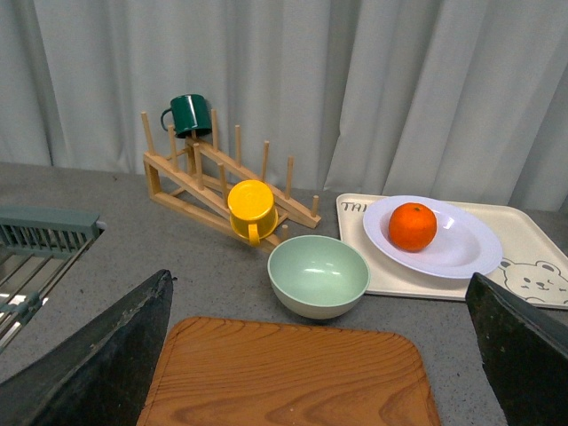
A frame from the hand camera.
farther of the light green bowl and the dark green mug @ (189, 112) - the dark green mug
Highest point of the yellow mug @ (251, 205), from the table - 12 cm
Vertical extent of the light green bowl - 6 cm
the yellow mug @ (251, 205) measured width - 7 cm
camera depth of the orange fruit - 56 cm
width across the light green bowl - 13 cm
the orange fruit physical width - 7 cm
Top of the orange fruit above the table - 8 cm
